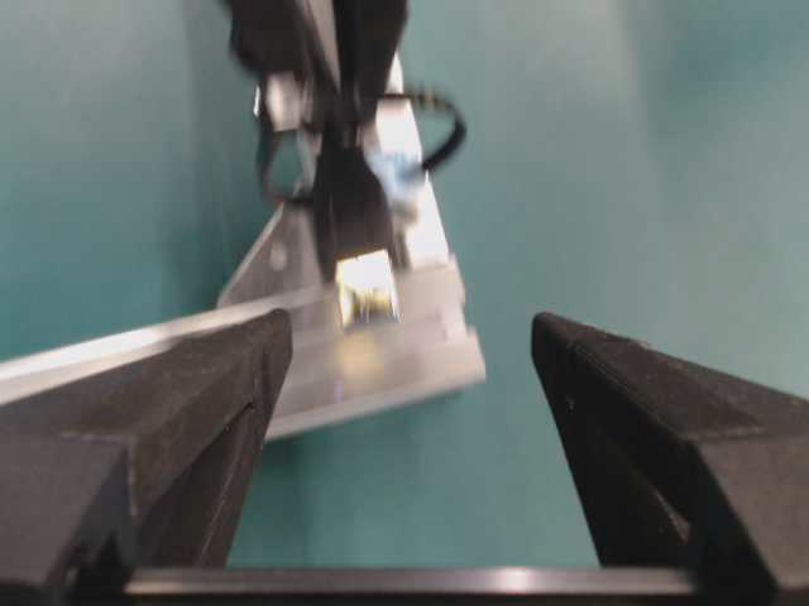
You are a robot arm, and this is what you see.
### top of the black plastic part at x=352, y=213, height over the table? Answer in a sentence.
Its top is 65 mm up.

